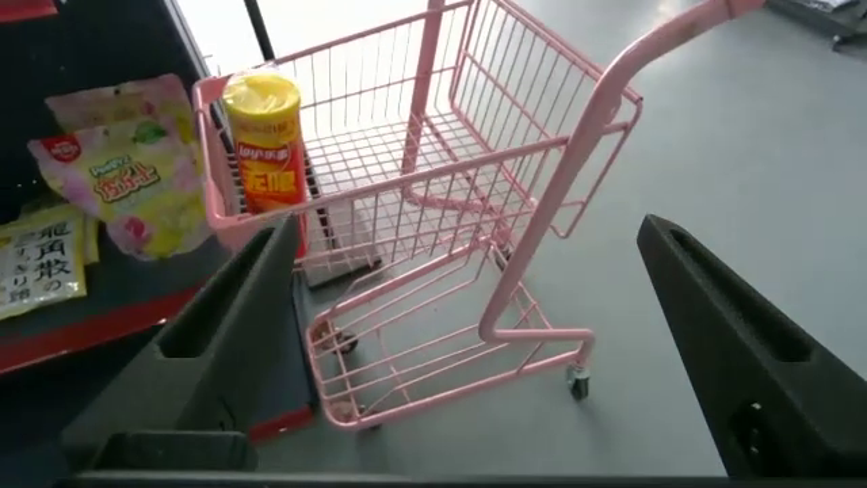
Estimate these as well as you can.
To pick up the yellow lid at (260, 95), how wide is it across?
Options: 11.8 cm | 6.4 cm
6.4 cm
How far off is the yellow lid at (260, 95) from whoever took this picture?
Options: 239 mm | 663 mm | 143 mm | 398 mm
398 mm
